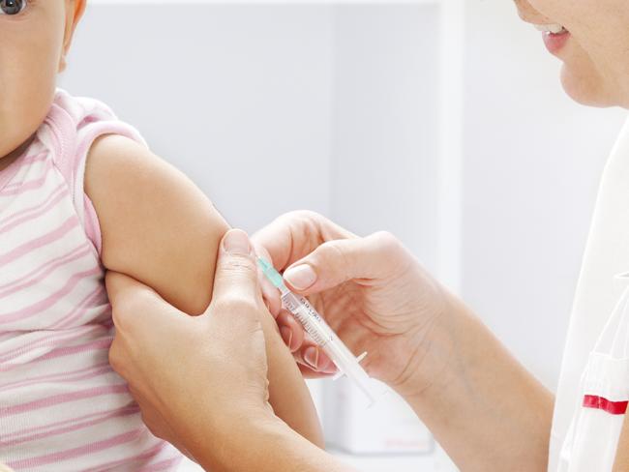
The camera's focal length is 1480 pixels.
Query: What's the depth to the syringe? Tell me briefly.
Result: 80.5 centimetres, roughly.
